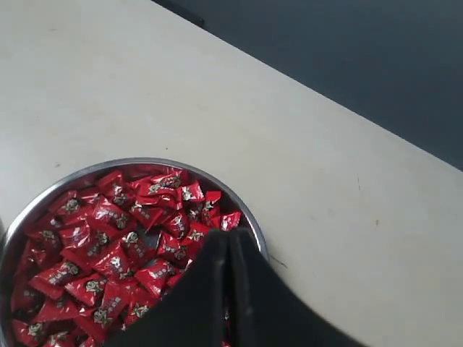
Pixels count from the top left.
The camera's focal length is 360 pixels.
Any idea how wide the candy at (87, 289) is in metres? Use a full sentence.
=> Side to side, the width of the candy at (87, 289) is about 0.025 metres.
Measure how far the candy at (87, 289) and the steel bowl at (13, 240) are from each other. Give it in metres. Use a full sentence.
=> The real-world distance between the candy at (87, 289) and the steel bowl at (13, 240) is approximately 0.077 metres.
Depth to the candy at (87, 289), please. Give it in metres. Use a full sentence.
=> The range from the camera to the candy at (87, 289) is 0.303 metres.
